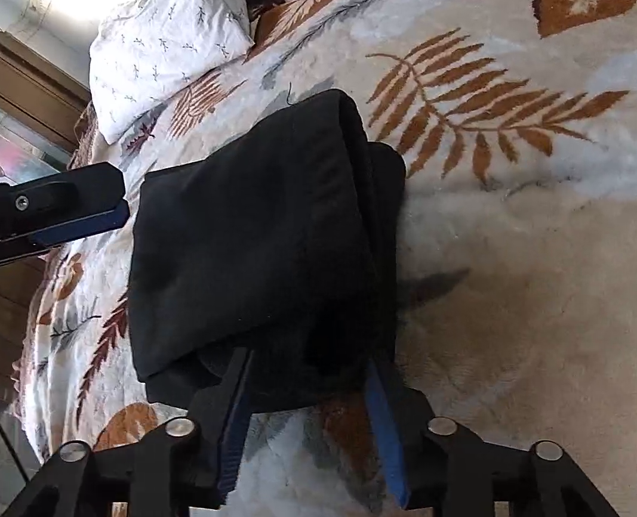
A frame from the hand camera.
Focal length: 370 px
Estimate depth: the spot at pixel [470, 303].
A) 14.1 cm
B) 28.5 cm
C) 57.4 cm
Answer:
A
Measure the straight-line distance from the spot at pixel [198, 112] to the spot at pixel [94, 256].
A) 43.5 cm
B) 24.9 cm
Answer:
B
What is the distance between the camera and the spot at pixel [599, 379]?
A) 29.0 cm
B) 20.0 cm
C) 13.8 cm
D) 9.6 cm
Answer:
D
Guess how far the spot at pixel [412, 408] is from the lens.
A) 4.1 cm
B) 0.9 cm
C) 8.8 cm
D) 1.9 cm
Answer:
C
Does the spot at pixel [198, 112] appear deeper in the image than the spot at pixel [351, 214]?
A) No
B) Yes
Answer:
B
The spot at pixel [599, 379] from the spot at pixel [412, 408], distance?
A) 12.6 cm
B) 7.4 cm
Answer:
B
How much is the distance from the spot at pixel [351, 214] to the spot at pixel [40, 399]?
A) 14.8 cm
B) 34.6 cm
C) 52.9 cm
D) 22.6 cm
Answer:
C
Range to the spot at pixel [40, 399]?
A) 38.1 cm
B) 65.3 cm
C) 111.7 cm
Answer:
A
